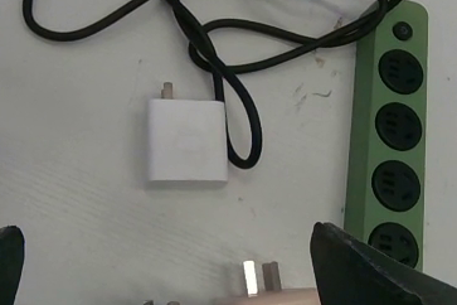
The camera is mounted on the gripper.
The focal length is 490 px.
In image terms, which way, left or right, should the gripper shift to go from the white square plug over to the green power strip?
right

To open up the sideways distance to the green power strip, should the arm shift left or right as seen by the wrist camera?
left

